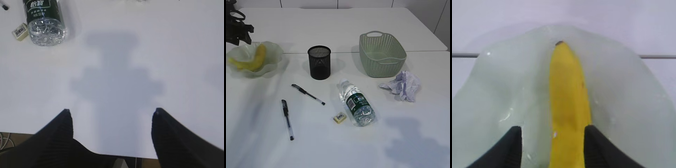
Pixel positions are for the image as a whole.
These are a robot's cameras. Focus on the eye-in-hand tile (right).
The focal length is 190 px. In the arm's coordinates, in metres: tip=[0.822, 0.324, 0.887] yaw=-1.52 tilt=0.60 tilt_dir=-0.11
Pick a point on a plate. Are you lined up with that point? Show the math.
Plate: at (486, 119)
Spot straight below the gripper: (542, 136)
Gap right in the picture ≈ -0.063 m
Gap up in the picture ≈ 0.018 m
Picture right, in the arm's axes = (cos(yaw), sin(yaw)) = (cos(-1.52), sin(-1.52)) = (0.051, -0.999)
Picture up, in the arm's axes = (-sin(yaw), cos(yaw)) = (0.999, 0.051)
Move = gap right × picture right + gap up × picture up = -0.063 × (0.051, -0.999) + 0.018 × (0.999, 0.051) = (0.015, 0.064) m
Goal = tip + move = (0.822, 0.324) + (0.015, 0.064) = (0.837, 0.388) m
Distance to move = √(0.015² + 0.064²) = 0.066 m
Lined up (within 0.02 m)? 0.066 ≥ 0.02, so no
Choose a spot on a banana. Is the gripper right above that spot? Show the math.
Banana: at (569, 119)
Spot straight below the gripper: (542, 136)
Gap right in the picture ≈ 0.023 m
Gap up in the picture ≈ 0.017 m
Picture right, in the arm's axes = (cos(yaw), sin(yaw)) = (cos(-1.52), sin(-1.52)) = (0.051, -0.999)
Picture up, in the arm's axes = (-sin(yaw), cos(yaw)) = (0.999, 0.051)
Move = gap right × picture right + gap up × picture up = 0.023 × (0.051, -0.999) + 0.017 × (0.999, 0.051) = (0.018, -0.022) m
Goal = tip + move = (0.822, 0.324) + (0.018, -0.022) = (0.840, 0.302) m
Distance to move = √(0.018² + (-0.022)²) = 0.028 m
Lined up (within 0.02 m)? 0.028 ≥ 0.02, so no
